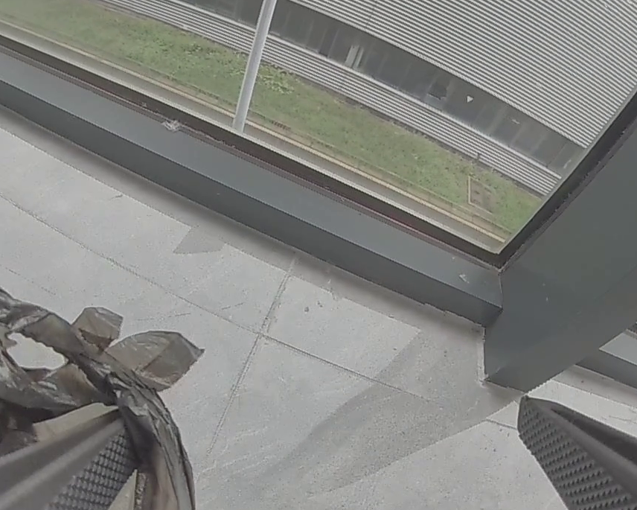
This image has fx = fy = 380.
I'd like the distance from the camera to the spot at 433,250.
Approximately 45.8 centimetres.
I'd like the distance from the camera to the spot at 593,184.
Approximately 34.4 centimetres.
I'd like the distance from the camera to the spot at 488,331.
Approximately 44.9 centimetres.
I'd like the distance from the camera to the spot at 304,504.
Approximately 29.1 centimetres.
